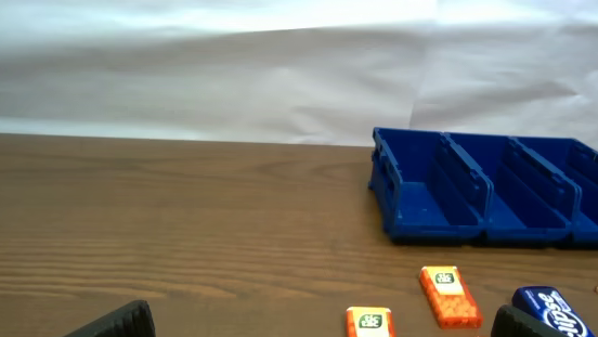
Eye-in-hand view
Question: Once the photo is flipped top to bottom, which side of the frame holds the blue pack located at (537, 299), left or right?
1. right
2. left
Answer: 1. right

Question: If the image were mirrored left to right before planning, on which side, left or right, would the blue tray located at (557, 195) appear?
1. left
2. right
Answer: 1. left

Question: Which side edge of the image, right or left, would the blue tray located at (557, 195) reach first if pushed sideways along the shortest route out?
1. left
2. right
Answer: 2. right

